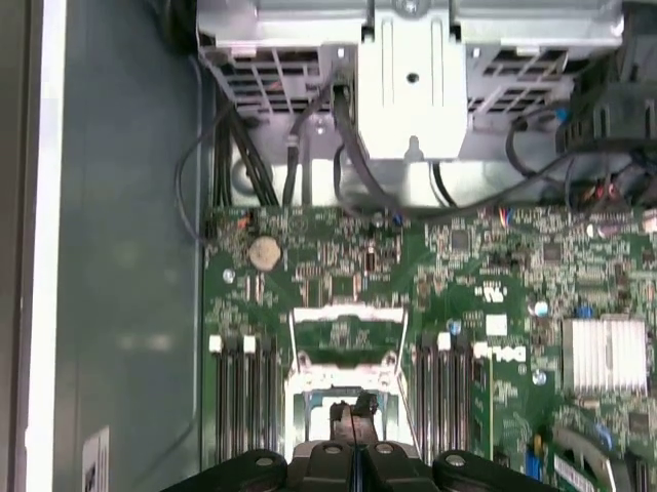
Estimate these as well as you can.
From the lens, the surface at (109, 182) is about 0.159 meters away.
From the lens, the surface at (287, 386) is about 0.255 meters away.
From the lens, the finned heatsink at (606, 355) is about 0.245 meters away.
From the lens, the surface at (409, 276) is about 0.259 meters away.
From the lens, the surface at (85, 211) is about 0.144 meters away.
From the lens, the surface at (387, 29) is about 0.182 meters away.
